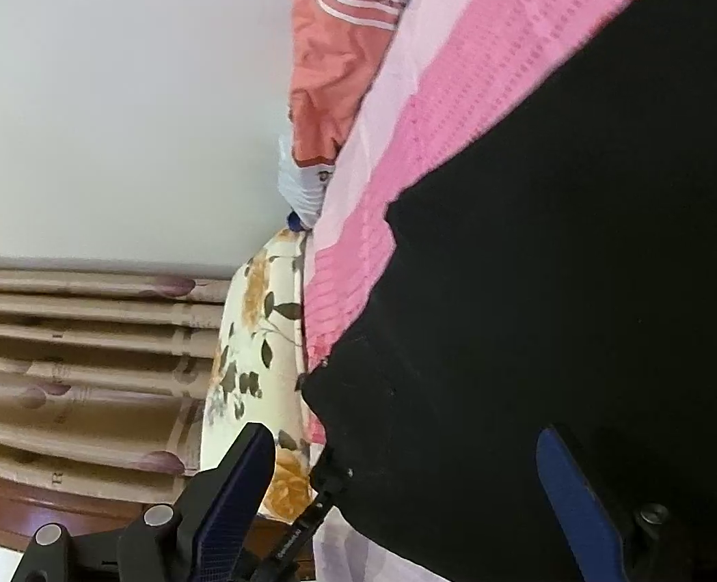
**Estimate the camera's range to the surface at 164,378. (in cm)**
The surface at 164,378 sits about 113.1 cm away.

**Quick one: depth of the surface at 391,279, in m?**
Somewhere near 0.294 m.

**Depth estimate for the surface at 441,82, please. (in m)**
Close to 0.282 m.

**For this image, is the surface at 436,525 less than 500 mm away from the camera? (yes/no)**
Yes.

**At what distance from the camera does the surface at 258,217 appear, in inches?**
Somewhere near 41.8 in.

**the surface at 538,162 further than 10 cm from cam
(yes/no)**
Yes.

